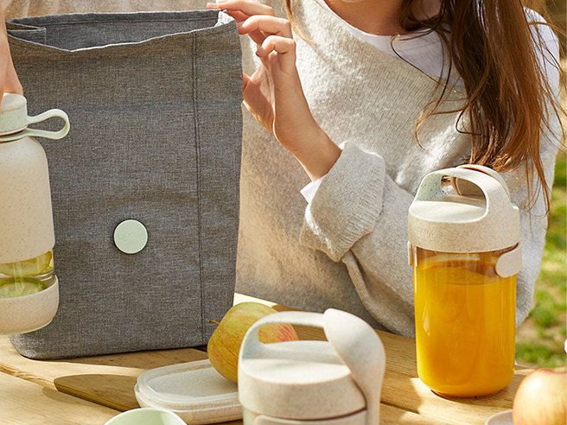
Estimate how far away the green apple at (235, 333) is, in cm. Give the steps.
Endpoints: (209, 361), (284, 308)
Actual size ≈ 11.5 cm
Size in the image = sqrt((284 - 209)^2 + (361 - 308)^2) = 92 px
Focal length ≈ 1200 px
Distance = focal length * actual size / size in the image = 1200 * 11.5 / 92 = 150.0 cm
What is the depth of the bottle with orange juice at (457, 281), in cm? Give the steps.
Endpoints: (463, 166), (463, 398)
Actual size ≈ 28.8 cm
Size in the image = 398 - 166 = 232 px
Distance = focal length * actual size / size in the image = 1200 * 28.8 / 232 = 149.0 cm
